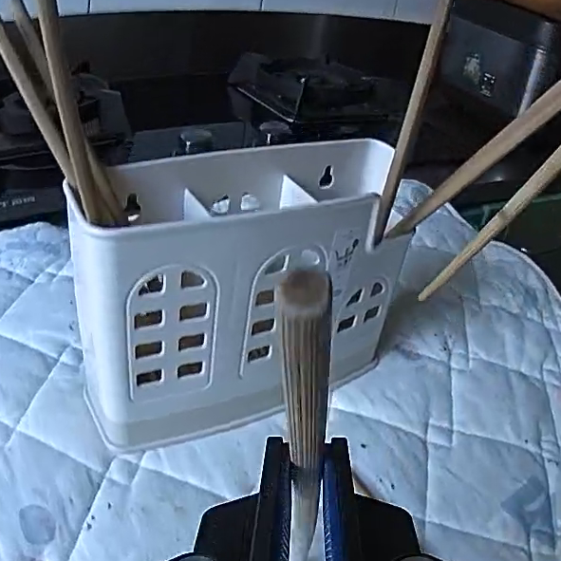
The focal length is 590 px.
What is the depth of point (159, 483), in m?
0.298
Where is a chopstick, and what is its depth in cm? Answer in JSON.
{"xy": [558, 94], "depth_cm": 27.0}
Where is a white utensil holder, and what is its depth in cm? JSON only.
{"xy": [173, 290], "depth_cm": 26.0}
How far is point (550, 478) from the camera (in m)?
0.343
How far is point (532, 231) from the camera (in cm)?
91.4
